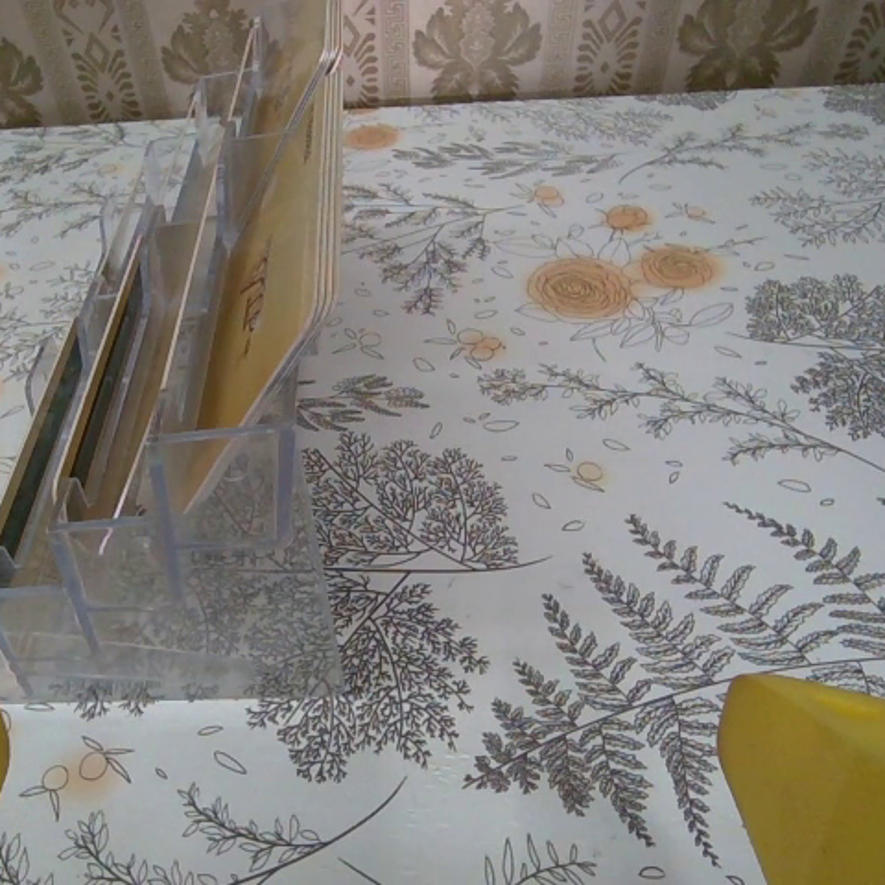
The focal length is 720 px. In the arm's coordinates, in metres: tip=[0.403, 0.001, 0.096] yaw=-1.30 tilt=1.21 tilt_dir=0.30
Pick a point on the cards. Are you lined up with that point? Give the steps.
Cards: pixel (266, 259)
Where the gripper would land if it went straight down: (389, 874)
Offset right in the image ~ -0.016 m
Offset up in the image ~ 0.082 m
Image right, in the arm's axes = (cos(yaw), sin(yaw)) = (cos(-1.30), sin(-1.30)) = (0.267, -0.964)
Image up, in the arm's axes = (-sin(yaw), cos(yaw)) = (0.964, 0.267)
Move = offset right * image right + offset up * image up = -0.016 * (0.267, -0.964) + 0.082 * (0.964, 0.267) = (0.075, 0.037) m
Goal = tip + move = (0.403, 0.001) + (0.075, 0.037) = (0.478, 0.038) m
Distance to move = sqrt(0.075**2 + 0.037**2) = 0.084 m
Lined up (within 0.02 m)? 0.084 >= 0.02, so no
